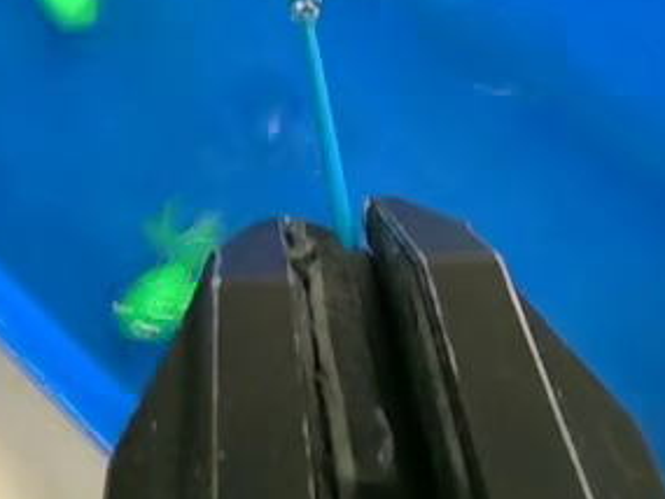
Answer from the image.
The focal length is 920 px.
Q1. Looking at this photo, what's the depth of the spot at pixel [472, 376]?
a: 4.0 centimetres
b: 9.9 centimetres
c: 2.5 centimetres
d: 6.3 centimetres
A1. d

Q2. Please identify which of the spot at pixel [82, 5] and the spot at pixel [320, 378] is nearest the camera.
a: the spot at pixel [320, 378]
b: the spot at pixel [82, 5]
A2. a

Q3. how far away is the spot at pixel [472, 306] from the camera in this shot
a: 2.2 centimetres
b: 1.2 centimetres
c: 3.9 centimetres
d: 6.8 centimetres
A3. d

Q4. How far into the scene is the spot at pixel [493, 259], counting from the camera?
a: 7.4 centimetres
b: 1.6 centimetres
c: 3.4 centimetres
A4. a

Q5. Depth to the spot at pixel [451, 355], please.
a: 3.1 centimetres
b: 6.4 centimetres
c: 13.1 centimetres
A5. b

